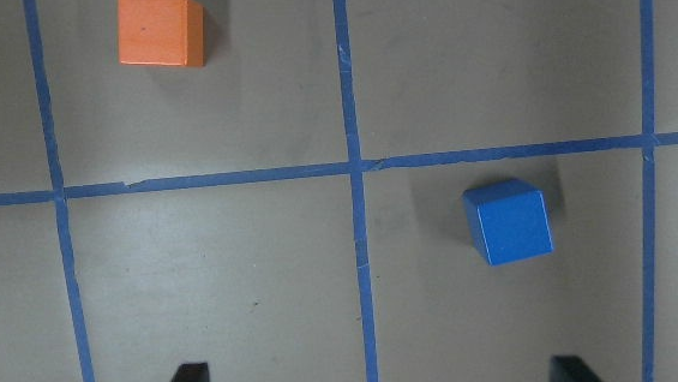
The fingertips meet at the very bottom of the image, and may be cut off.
Input: Is the blue block positioned to the left or right of the gripper in this frame?
Output: Right.
Input: how far ahead of the gripper tips is the blue block along its axis
Round it.
Output: 25cm.
